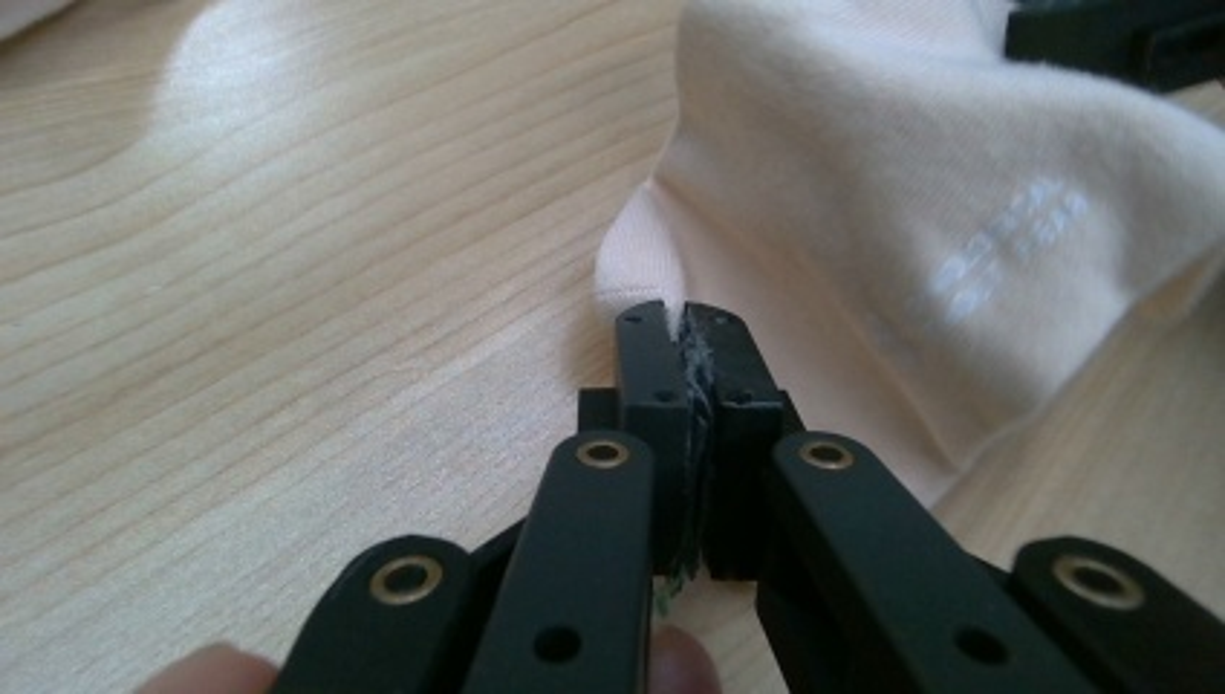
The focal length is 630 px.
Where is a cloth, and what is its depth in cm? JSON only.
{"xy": [920, 198], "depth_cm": 10.4}
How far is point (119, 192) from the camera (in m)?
0.117
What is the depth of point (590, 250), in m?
0.136
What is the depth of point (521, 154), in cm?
14.5
